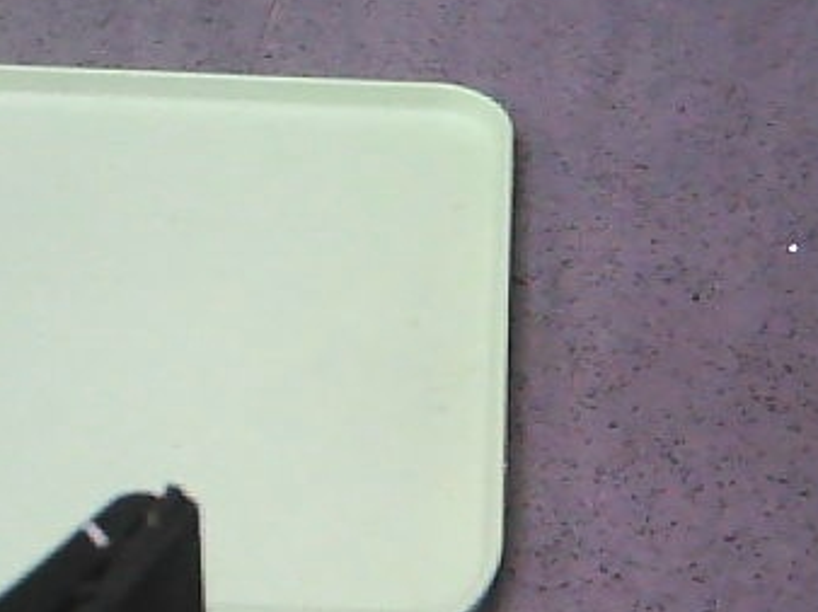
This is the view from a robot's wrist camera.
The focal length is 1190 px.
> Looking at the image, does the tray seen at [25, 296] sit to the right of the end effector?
No.
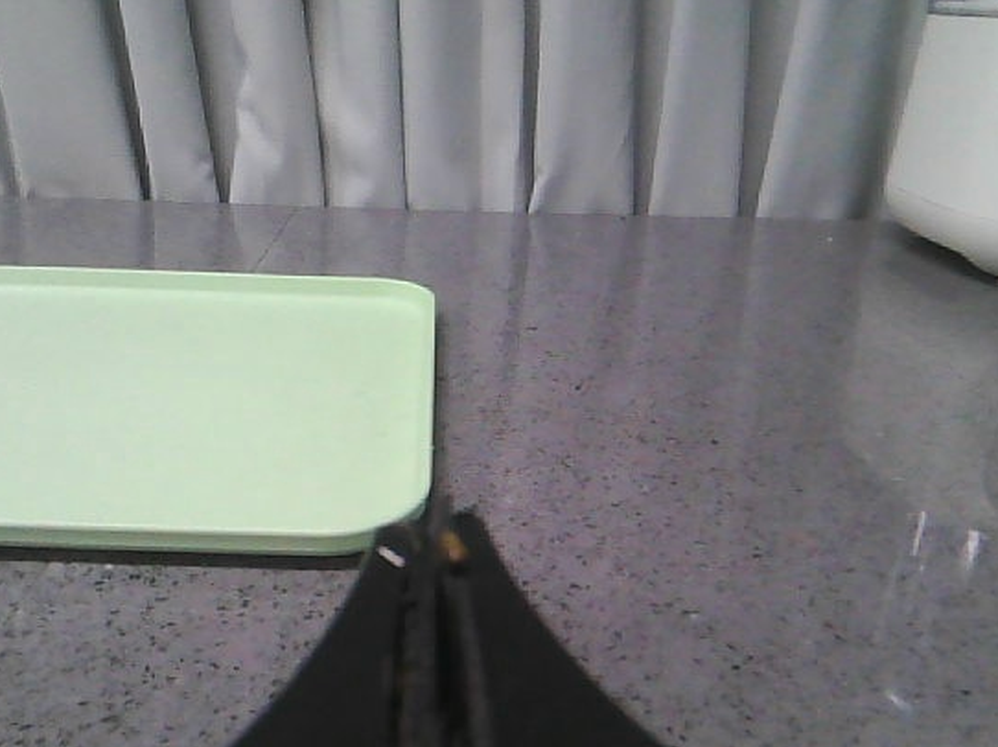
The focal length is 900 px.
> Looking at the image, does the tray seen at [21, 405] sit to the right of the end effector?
No.
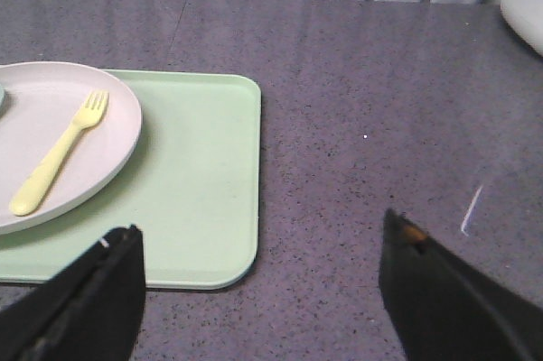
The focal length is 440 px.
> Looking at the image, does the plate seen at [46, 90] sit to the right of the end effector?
No.
